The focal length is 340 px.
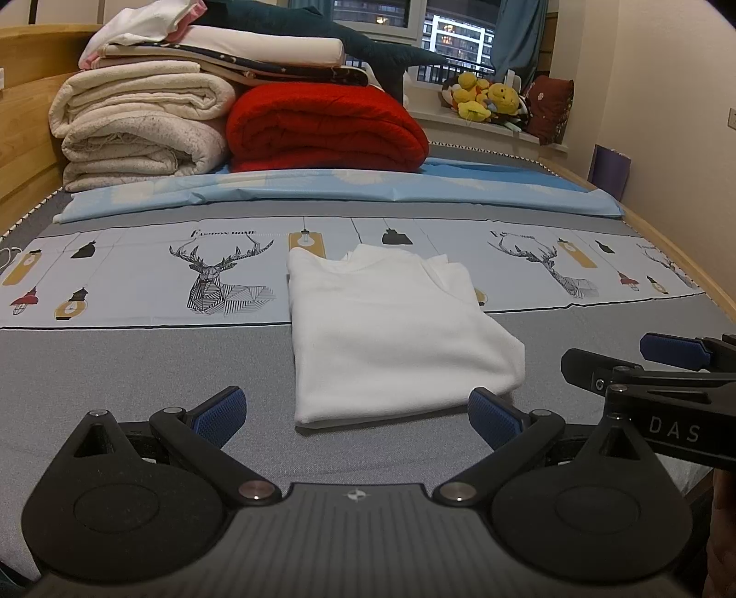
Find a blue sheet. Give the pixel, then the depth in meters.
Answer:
(322,189), 0.775 meters

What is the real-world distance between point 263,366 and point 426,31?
2.456 metres

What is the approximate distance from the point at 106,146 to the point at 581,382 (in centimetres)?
112.9

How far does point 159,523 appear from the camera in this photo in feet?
0.144

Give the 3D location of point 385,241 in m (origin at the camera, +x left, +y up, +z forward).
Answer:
(-0.049, 0.122, 0.623)

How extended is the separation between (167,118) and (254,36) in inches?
14.16

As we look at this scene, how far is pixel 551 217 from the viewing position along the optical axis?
0.870 m

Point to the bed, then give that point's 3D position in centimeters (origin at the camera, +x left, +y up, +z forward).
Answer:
[115,368], at (28.8, -7.2, 32.6)

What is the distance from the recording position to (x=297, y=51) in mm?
761

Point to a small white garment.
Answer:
[391, 331]

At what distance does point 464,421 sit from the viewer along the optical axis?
32.5cm

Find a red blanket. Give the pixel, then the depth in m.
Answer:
(327,129), 0.829 m

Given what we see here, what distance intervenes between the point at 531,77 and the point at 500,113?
27.87 inches

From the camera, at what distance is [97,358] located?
1.087 ft

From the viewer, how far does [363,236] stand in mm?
629

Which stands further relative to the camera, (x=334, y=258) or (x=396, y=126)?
(x=396, y=126)

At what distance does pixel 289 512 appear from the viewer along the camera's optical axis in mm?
53

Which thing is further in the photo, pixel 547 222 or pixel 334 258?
pixel 547 222

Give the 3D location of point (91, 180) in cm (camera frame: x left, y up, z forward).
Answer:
(80.6, 38.3, 74.1)

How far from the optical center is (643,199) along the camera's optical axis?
1175 mm

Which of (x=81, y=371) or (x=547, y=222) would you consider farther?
(x=547, y=222)
